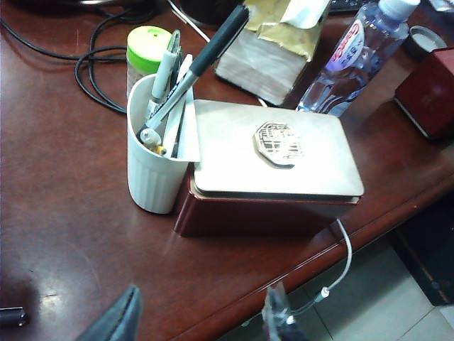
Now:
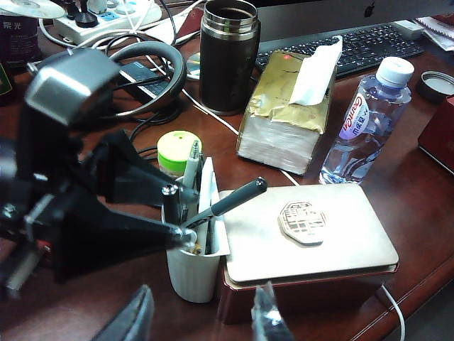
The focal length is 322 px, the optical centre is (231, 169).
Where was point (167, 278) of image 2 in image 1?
[124, 186]
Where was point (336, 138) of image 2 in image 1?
[321, 70]
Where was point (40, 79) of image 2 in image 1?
out of view
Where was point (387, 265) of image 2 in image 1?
[352, 196]
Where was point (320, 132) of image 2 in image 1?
[308, 59]
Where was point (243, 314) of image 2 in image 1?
[202, 228]
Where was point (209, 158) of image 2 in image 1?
[189, 56]
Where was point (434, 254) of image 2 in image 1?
[389, 199]
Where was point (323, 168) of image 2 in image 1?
[300, 104]
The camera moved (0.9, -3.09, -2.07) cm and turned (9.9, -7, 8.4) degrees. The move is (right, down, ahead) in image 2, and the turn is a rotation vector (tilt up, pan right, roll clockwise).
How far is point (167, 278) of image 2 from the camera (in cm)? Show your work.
Same point in image 1: (124, 186)
Lens distortion: small
With the camera's turn undone = (124, 186) rotated by (-9.9, 7, -8.4) degrees = (171, 254)
Disparity in y = 254 - 278 = -24 px
Pixels from centre = 254 - 169 = 85 px
Depth = (focal length * move down - pixels from centre * move ahead) / disparity = (322 * (-3.09) - 85 * (-2.07)) / (-24) = (-994.98 - (-175.95)) / (-24) = -819.03 / (-24) = 34.1 cm
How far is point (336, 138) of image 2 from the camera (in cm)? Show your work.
Same point in image 1: (321, 70)
Lens distortion: small
With the camera's turn undone = (321, 70) rotated by (-9.9, 7, -8.4) degrees = (349, 111)
Disparity in y = 111 - 138 = -27 px
Pixels from centre = 111 - 169 = -58 px
Depth = (focal length * move down - pixels from centre * move ahead) / disparity = (322 * (-3.09) - (-58) * (-2.07)) / (-27) = (-994.98 - 120.06) / (-27) = -1115.04 / (-27) = 41.3 cm
